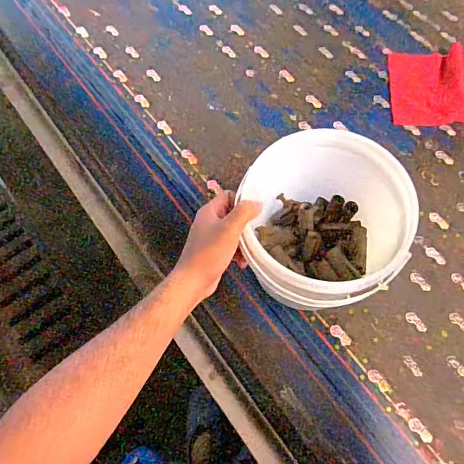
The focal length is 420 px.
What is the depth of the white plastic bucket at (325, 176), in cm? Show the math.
Edge pixels: (235, 200), (418, 200)
Physical size: about 23.8 cm
Size in the image = 418 - 235 = 183 px
Depth = focal length * physical size / size in the image = 420 * 23.8 / 183 = 54.6 cm
